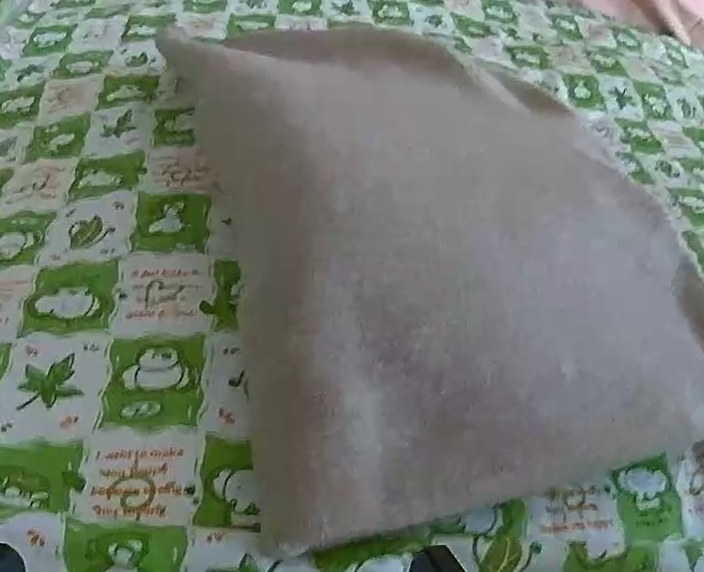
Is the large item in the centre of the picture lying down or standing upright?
Lying down
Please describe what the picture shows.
A plain, greyish-beige soft fabric item lies on a green-and-white checked cloth printed with cartoon figures, leaves and lettering.
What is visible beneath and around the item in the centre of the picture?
A green-and-white checked cloth
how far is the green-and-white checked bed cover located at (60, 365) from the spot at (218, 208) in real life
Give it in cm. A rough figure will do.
12 cm
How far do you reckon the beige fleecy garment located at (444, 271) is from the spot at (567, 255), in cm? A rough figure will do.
6 cm
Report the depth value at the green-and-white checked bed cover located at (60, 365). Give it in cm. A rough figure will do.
20 cm
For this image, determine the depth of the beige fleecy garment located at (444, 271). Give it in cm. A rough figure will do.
20 cm
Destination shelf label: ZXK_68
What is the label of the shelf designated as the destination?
ZXK_68
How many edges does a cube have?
A cube has twelve edges.
